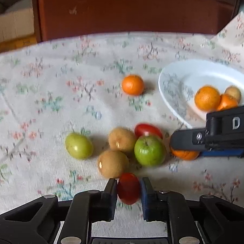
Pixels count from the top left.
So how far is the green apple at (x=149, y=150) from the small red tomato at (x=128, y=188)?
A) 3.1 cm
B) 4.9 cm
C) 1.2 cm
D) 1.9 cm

B

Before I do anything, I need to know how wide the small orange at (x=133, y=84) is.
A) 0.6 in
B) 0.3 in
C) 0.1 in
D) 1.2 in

D

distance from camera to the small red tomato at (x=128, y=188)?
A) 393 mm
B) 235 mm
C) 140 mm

C

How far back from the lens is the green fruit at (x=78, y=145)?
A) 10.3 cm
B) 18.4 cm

B

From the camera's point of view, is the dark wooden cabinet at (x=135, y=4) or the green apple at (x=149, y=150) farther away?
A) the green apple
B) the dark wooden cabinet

B

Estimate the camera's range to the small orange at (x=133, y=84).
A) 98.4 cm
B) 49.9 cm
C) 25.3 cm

C

